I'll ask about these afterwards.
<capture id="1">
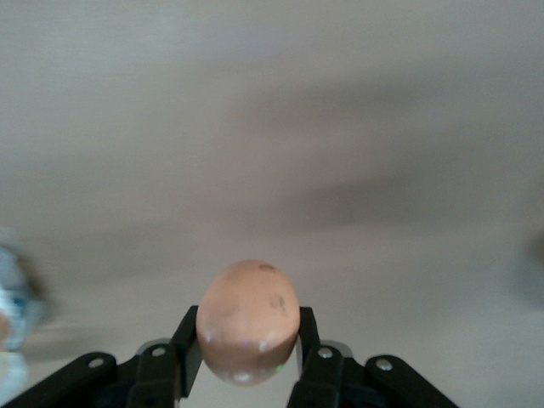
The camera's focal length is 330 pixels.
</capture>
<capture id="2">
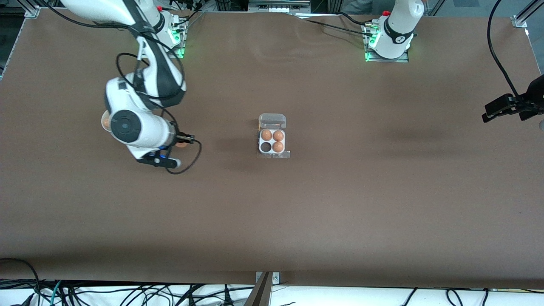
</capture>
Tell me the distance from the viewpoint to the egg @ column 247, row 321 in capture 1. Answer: 12.6 centimetres
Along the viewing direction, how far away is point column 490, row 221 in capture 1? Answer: 31.5 centimetres
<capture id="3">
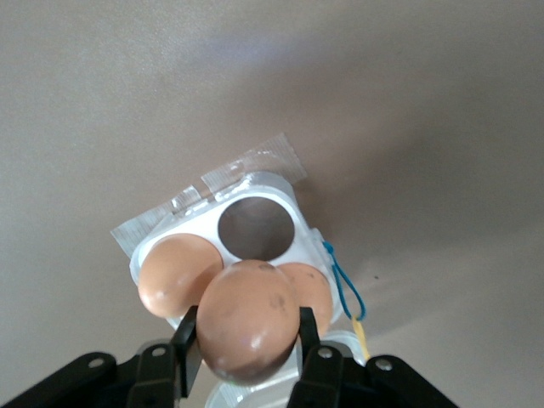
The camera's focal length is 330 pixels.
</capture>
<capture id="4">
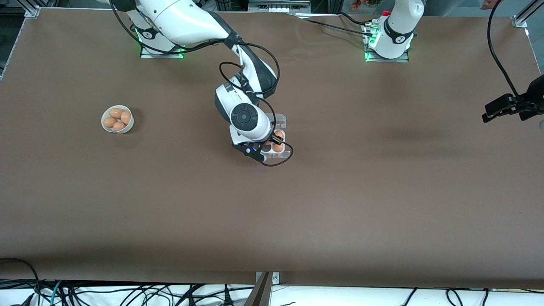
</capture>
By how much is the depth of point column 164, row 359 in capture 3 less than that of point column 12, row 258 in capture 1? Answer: 20.0 centimetres
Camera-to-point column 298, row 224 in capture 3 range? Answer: 18.0 centimetres
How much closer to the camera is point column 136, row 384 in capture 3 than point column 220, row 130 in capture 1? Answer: 17.6 centimetres
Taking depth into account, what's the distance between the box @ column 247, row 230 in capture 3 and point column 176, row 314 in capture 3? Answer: 6.6 centimetres
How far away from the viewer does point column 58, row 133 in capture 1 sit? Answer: 26.6 centimetres
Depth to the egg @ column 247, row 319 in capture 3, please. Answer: 12.5 centimetres
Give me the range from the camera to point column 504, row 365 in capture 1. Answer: 39.7 centimetres
